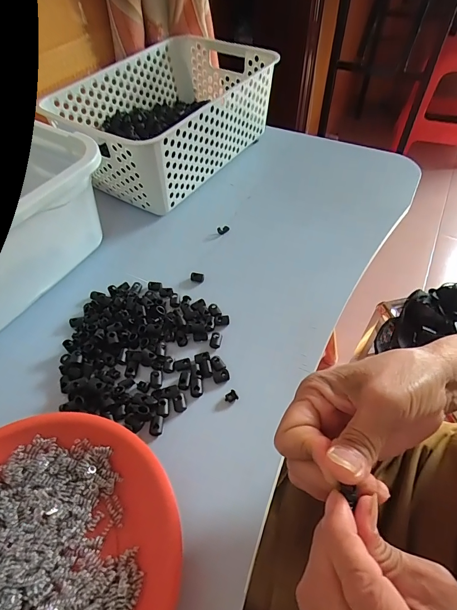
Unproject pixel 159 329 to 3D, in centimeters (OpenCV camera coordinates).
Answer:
(-6.9, 2.5, 35.1)

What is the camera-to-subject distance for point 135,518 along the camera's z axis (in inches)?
9.92

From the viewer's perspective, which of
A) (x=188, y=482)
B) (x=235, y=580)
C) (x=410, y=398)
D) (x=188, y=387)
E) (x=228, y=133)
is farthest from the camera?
(x=228, y=133)

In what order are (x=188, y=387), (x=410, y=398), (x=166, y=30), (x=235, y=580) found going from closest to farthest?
1. (x=410, y=398)
2. (x=235, y=580)
3. (x=188, y=387)
4. (x=166, y=30)

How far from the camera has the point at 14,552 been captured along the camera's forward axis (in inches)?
9.11

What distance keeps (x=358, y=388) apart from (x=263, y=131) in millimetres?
486

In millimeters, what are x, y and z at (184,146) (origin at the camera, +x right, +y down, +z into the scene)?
(-54, -195, 434)

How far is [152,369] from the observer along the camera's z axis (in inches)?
13.12

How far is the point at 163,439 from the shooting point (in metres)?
0.29

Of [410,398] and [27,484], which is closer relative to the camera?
[410,398]

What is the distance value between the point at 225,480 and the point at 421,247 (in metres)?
1.28

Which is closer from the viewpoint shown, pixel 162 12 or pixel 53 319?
pixel 53 319

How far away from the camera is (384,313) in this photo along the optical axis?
84.7 centimetres

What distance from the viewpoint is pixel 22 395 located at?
0.32 meters

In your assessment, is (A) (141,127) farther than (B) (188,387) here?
Yes

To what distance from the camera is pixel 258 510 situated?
0.27 meters

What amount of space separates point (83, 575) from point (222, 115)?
1.617ft

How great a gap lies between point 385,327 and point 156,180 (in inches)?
24.66

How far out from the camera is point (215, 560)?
0.802 ft

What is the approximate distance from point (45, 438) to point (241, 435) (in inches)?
6.18

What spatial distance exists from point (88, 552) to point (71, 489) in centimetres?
4.4

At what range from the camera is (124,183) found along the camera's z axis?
0.45m

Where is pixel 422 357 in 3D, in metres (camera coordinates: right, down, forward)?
(0.121, 0.033, 0.221)
